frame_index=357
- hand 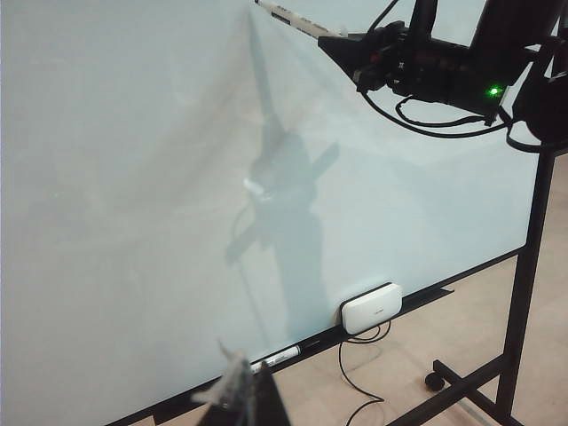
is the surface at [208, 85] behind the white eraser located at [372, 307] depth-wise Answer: no
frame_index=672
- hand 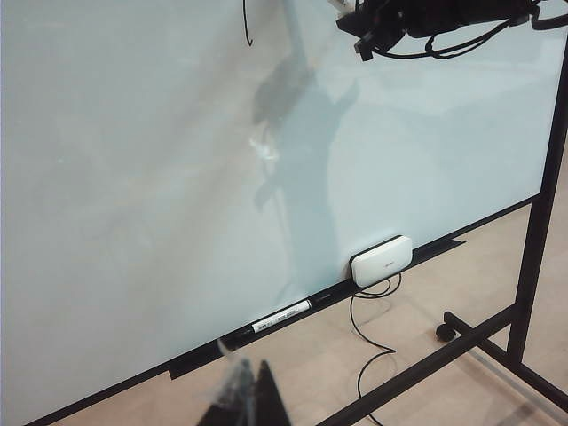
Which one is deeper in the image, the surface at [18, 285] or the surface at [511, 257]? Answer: the surface at [511, 257]
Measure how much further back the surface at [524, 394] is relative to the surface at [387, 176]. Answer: 52.4 centimeters
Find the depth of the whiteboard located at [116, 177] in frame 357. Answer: 48.6 centimeters
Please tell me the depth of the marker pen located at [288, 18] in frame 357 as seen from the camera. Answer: 47.6 centimeters
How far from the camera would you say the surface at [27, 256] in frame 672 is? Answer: 47.2 centimeters
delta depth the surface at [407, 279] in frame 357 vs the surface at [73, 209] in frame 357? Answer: 32.0 centimeters
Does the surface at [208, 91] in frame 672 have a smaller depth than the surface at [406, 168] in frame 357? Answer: yes
